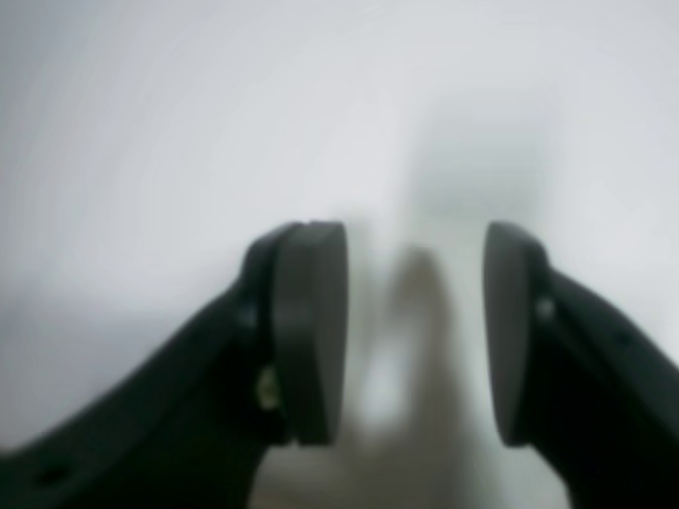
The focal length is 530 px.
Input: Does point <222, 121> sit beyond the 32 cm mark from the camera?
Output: no
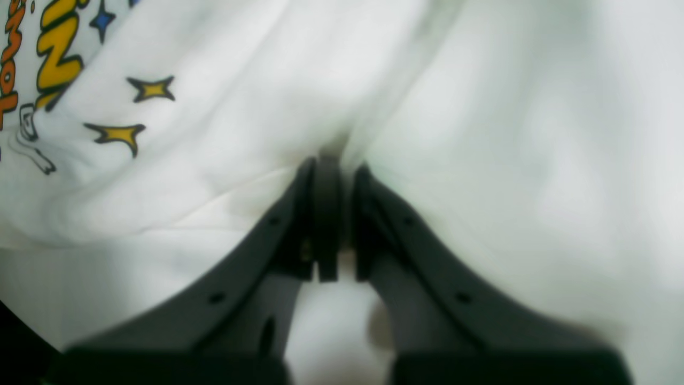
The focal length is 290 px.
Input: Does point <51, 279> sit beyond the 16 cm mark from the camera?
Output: yes
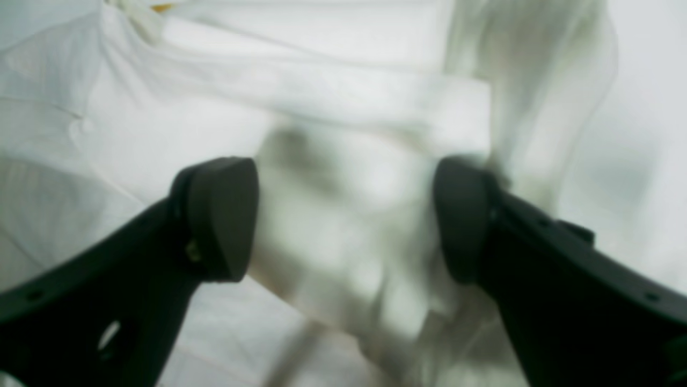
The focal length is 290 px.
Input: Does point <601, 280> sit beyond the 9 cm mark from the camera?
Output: no
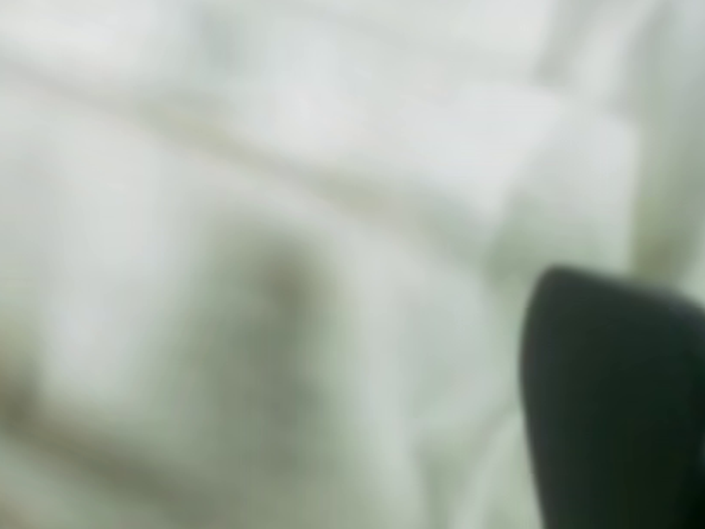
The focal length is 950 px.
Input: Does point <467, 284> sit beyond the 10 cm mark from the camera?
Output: yes
